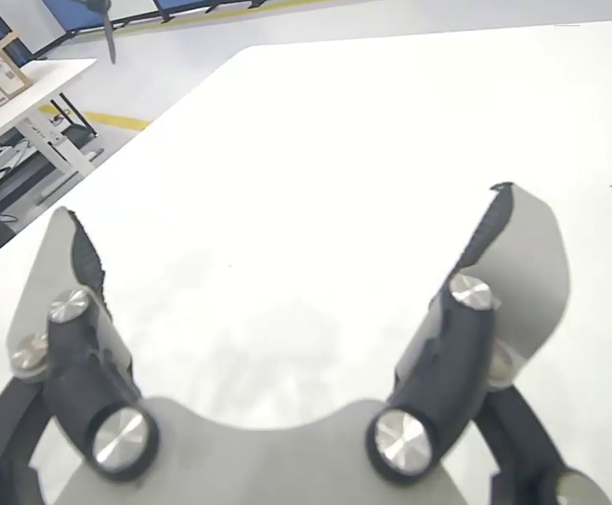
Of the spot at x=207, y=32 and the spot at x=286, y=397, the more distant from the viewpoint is the spot at x=207, y=32.
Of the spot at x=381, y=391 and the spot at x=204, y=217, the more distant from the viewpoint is the spot at x=204, y=217.
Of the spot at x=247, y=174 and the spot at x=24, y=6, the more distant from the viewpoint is the spot at x=24, y=6.
